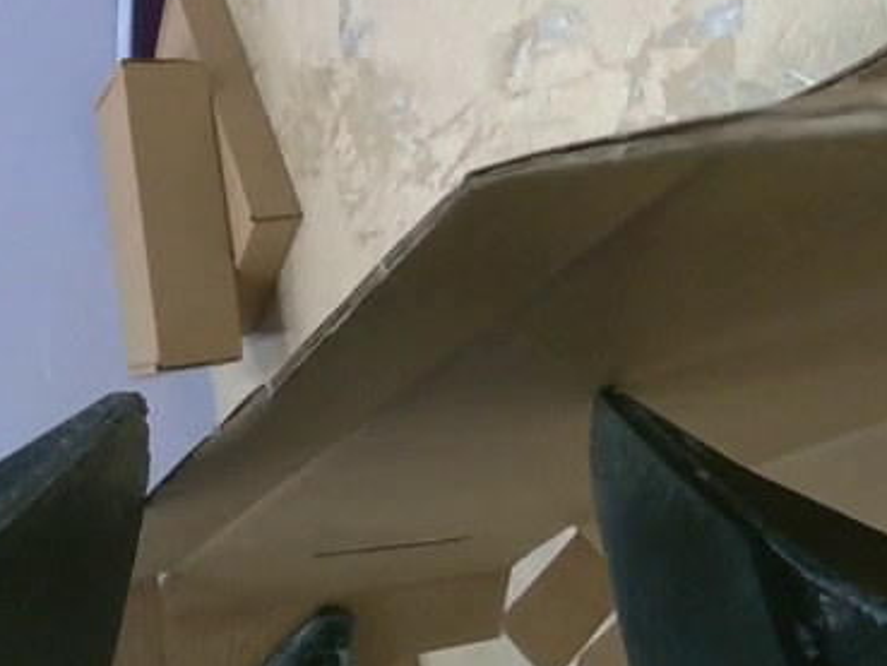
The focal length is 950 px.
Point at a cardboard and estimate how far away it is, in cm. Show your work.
Pixel: (174, 265)
Endpoints: (147, 64), (186, 366)
Span in pixels = sqrt((186 - 147)^2 + (366 - 64)^2) = 305 px
True span: about 17.6 cm
Distance from the camera = focal length * true span / span in pixels = 950 * 17.6 / 305 = 54.8 cm
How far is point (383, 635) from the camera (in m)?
0.30
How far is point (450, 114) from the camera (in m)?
0.39
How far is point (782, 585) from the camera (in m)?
0.08
